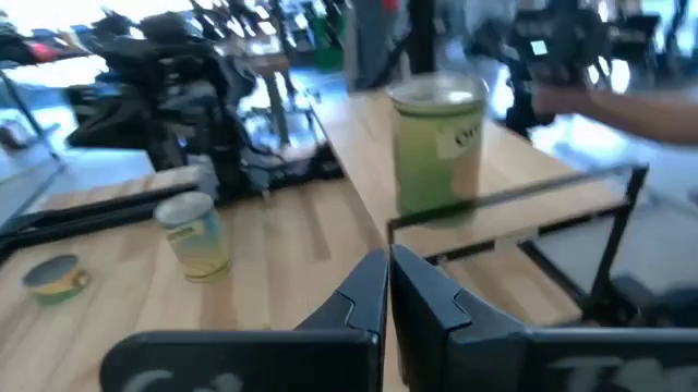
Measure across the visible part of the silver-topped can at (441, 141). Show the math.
True size ≈ 6.0 cm
Endpoints: (394, 146), (481, 138)
Size in pixels = √((481 - 394)² + (146 - 138)²) = 87 px
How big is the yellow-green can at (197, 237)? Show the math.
True size ≈ 11.5 cm
Endpoints: (177, 196), (217, 276)
Size in pixels = √((217 - 177)² + (276 - 196)²) = 89 px
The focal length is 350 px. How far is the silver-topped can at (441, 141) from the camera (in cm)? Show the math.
Distance from the camera = focal length × true size / size in pixels = 350 × 6.0 / 87 = 24.1 cm
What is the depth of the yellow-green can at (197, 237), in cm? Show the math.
Distance from the camera = focal length × true size / size in pixels = 350 × 11.5 / 89 = 45.2 cm
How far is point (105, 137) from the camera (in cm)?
38.1
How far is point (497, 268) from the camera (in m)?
0.43
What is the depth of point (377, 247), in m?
0.48
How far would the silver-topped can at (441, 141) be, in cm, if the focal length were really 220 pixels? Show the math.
Distance from the camera = focal length × true size / size in pixels = 220 × 6.0 / 87 = 15.2 cm
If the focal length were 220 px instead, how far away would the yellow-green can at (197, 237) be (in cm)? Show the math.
Distance from the camera = focal length × true size / size in pixels = 220 × 11.5 / 89 = 28.4 cm
